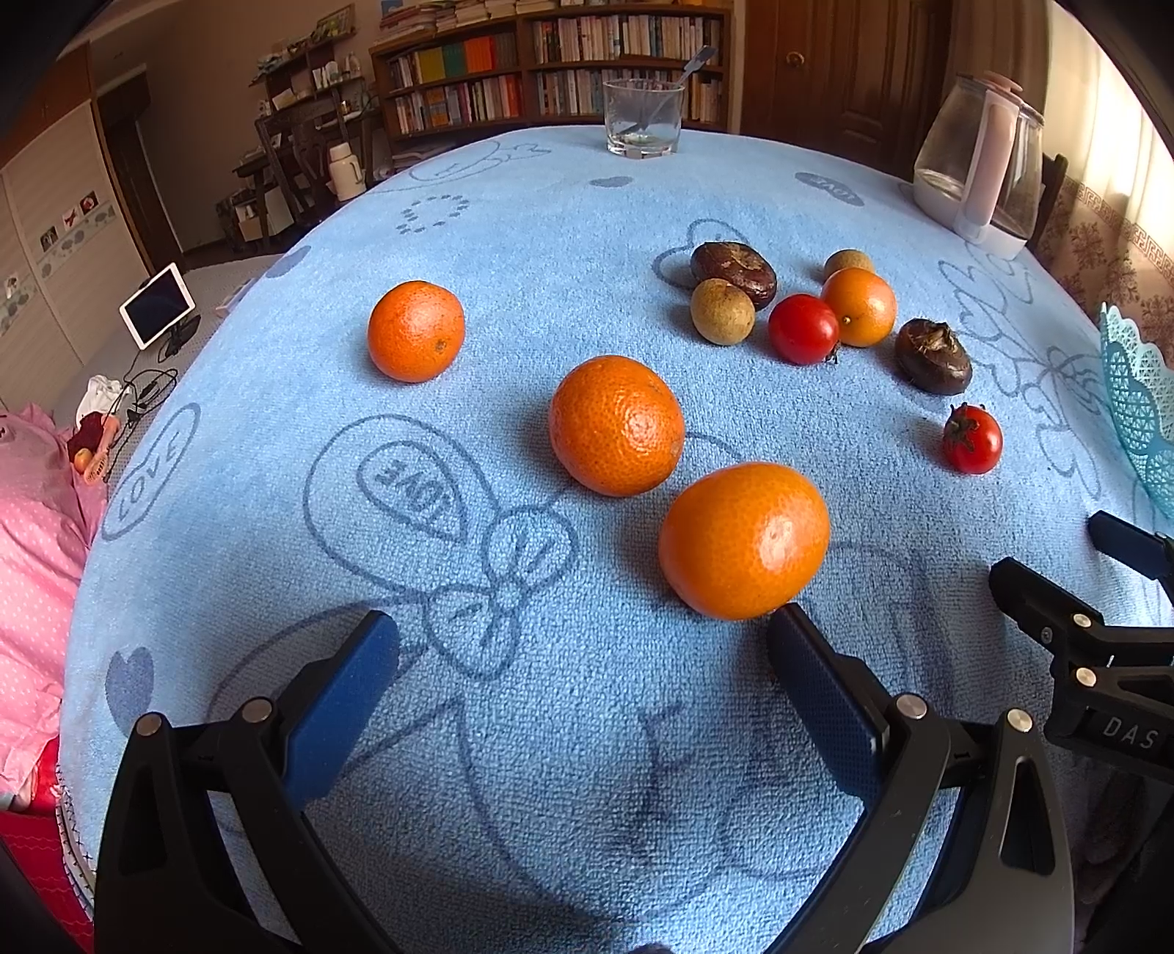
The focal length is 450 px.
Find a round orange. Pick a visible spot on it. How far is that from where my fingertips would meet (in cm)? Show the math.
Where the fingertips would meet: at (582, 601), depth: about 13.1 cm
Round orange: at (617, 422), depth: about 11.2 cm
Forward = object depth - fingertip depth = 11.2 - 13.1 = -1.9 cm
Right of the fingertips: about 0.9 cm
Down from the fingertips: about -5.0 cm
Distance = sqrt(forward^2 + right^2 + down^2) = sqrt((-1.9)^2 + 0.9^2 + (-5.0)^2) = 5.4 cm
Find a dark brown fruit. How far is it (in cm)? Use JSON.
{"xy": [735, 263], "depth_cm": 17.3}
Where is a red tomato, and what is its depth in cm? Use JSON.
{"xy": [805, 329], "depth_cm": 15.1}
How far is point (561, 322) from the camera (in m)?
0.181
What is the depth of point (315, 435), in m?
0.150
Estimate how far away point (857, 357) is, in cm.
16.8
